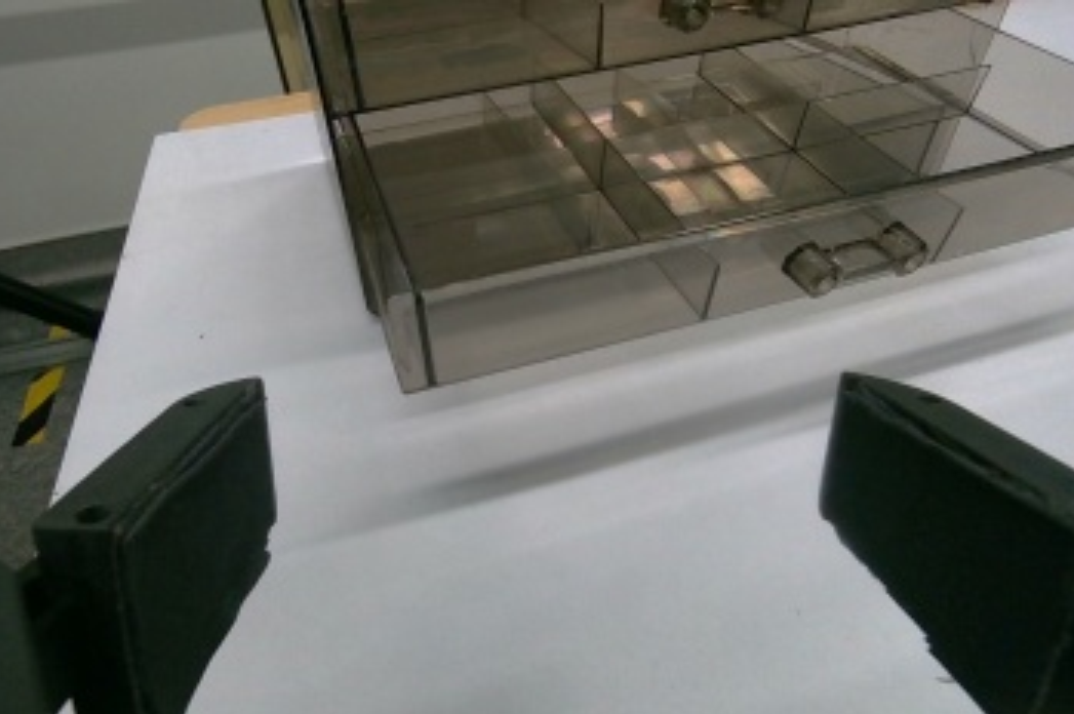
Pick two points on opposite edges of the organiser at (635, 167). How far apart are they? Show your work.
True size ≈ 22.9 cm
Edges: (345, 199), (1039, 49)
Size in the image = √((1039 − 345)² + (199 − 49)²) = 710 px
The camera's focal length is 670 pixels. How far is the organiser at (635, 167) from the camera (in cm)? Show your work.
Distance from the camera = focal length × true size ÷ size in the image = 670 × 22.9 ÷ 710 = 21.6 cm
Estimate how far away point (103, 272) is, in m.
1.321
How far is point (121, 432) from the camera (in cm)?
20.2
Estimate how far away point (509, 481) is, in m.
0.180
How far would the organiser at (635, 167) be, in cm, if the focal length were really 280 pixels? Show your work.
Distance from the camera = focal length × true size ÷ size in the image = 280 × 22.9 ÷ 710 = 9.0 cm
